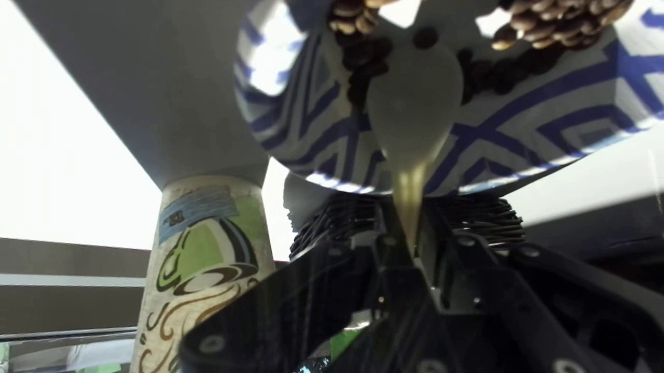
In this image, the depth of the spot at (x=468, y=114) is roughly 15 centimeters.
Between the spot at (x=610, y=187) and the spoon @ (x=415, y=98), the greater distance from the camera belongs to the spot at (x=610, y=187).
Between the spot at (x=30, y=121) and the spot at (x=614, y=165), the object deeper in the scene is the spot at (x=614, y=165).
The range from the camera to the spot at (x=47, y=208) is 24 centimeters.
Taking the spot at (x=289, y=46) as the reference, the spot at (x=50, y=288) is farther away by 31 centimeters.
